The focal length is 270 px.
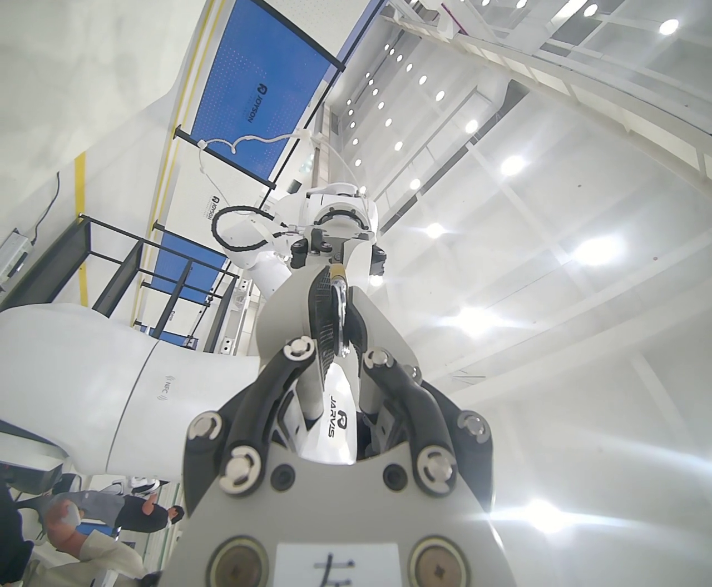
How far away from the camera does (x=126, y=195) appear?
2407mm

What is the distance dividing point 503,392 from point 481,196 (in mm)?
5880

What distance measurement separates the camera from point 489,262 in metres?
7.644

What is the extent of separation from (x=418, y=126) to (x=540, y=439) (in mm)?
10969

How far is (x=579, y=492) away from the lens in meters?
4.561

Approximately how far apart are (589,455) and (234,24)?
8.144 meters

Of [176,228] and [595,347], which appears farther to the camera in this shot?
[595,347]

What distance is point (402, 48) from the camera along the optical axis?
11.431 meters

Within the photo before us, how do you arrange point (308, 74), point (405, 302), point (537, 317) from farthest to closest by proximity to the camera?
point (405, 302), point (537, 317), point (308, 74)

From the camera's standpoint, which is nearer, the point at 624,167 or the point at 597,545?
the point at 597,545

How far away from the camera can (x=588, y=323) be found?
5366 mm

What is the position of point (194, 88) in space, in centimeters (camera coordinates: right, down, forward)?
(-152.1, -208.3, 254.6)

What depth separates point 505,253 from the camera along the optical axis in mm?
7356

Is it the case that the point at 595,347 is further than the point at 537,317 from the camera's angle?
No

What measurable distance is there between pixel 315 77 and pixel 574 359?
6.631m

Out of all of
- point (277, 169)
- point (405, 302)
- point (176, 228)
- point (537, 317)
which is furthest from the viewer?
point (405, 302)

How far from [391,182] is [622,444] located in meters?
10.293

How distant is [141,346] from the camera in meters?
0.427

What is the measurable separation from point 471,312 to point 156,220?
25.214ft

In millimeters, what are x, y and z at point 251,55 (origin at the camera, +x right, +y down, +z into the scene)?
(-880, -2222, 2342)

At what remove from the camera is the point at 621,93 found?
4.609 metres

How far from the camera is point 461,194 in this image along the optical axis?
889.3 centimetres

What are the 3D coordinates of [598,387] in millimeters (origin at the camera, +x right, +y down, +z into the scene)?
(4846, 1770, 4803)
